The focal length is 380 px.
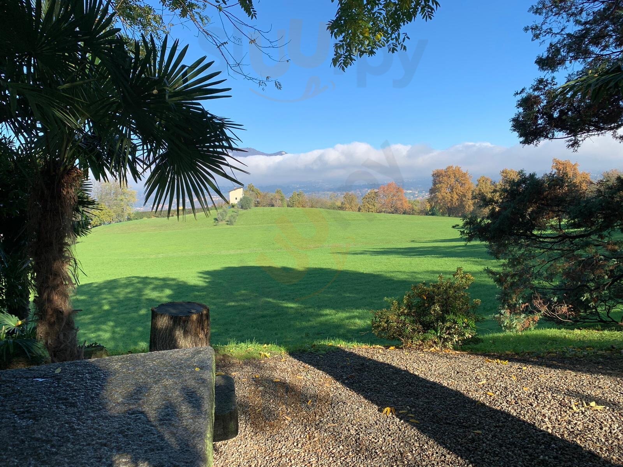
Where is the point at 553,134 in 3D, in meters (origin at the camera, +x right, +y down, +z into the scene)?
(4.31, -1.77, 6.84)

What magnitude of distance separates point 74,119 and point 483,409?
4761 millimetres

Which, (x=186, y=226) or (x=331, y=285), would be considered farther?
(x=186, y=226)

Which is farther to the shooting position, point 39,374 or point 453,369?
point 453,369

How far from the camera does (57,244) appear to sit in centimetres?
424

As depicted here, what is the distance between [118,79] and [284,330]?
31.1 ft

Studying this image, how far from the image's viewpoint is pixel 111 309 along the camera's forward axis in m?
15.8

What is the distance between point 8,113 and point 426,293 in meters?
5.88

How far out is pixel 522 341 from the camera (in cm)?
688

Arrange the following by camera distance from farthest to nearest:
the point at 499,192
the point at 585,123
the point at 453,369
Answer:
1. the point at 499,192
2. the point at 585,123
3. the point at 453,369

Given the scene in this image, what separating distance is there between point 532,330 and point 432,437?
612 cm

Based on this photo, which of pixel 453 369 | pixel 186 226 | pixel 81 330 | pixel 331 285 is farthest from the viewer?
pixel 186 226

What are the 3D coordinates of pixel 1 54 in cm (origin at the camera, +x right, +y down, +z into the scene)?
(-232, -134, 288)

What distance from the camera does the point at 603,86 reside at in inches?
155

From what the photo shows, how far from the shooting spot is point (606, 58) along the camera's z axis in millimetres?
6316

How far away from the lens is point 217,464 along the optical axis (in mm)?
2971

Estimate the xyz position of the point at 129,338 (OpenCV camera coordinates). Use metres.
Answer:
(-5.54, 3.20, 11.74)

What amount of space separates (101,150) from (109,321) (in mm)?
11594

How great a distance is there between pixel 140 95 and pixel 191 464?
295 centimetres

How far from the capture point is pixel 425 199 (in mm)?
61469

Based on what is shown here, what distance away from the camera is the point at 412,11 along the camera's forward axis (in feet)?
15.2

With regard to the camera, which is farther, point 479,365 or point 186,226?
point 186,226

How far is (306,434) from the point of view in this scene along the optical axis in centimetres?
329
